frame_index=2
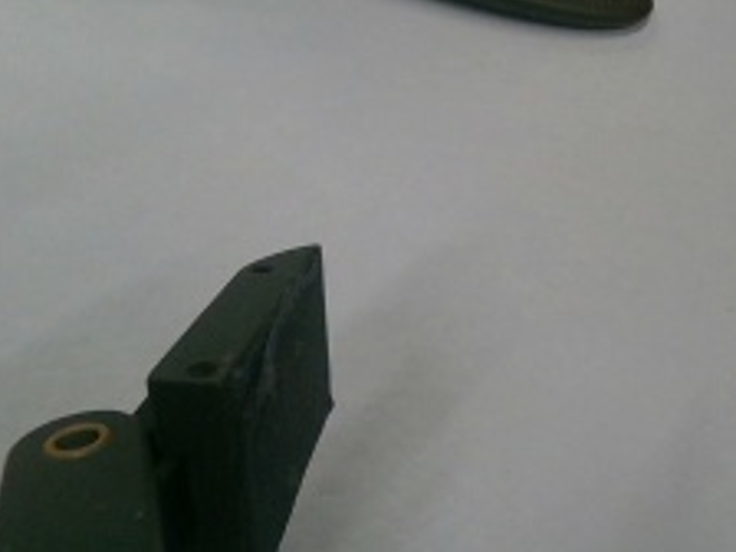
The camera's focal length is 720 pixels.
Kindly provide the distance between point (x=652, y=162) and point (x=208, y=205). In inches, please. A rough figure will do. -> 5
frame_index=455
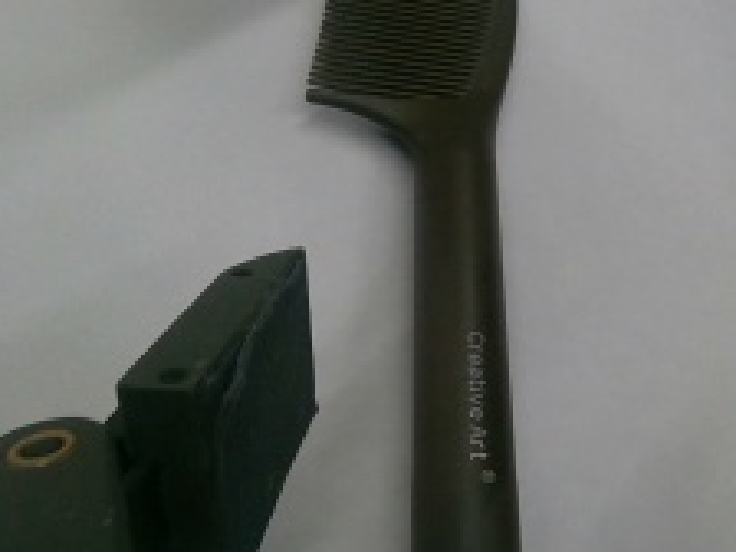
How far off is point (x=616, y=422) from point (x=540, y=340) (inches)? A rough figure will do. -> 1
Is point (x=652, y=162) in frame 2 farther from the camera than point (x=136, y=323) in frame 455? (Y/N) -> Y
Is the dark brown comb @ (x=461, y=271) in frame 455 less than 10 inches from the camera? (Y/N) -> Y
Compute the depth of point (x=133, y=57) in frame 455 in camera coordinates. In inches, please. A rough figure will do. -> 7
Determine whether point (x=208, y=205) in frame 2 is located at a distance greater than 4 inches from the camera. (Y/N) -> Y
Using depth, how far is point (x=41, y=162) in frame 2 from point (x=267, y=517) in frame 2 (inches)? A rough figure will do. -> 4
